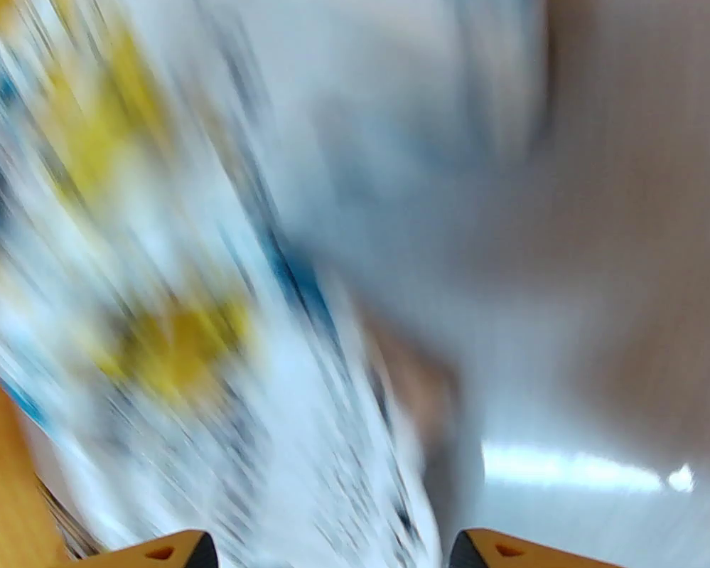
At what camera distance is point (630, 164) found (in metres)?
0.095

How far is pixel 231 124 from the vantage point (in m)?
0.166

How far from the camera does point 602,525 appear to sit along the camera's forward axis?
108 mm

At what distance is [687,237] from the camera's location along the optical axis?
0.293 ft

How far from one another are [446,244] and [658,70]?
75 mm

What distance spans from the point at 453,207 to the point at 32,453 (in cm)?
71.3

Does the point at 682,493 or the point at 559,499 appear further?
the point at 559,499

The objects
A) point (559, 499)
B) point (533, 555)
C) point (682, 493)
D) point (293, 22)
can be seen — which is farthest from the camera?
point (293, 22)

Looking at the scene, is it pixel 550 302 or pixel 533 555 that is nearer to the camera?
pixel 533 555

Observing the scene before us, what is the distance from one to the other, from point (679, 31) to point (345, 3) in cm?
10.0

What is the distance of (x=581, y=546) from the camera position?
4.40 inches

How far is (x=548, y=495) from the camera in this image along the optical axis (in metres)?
0.118

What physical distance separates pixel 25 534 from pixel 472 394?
2.609 ft

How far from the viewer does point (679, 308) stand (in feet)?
0.303

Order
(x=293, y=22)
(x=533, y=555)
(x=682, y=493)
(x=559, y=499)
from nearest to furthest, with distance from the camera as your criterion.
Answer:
(x=533, y=555), (x=682, y=493), (x=559, y=499), (x=293, y=22)

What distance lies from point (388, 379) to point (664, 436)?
3.31 inches

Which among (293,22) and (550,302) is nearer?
(550,302)

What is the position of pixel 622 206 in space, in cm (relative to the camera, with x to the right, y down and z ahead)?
(6.4, -1.9, 9.8)

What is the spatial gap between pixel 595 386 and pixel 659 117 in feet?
0.223

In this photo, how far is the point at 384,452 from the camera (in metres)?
0.147

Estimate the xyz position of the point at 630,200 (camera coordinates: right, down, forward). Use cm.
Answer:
(6.5, -2.0, 9.7)

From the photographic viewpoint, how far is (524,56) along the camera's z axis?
0.105 metres

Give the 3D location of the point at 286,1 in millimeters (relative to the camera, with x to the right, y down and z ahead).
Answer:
(-22, -99, 144)
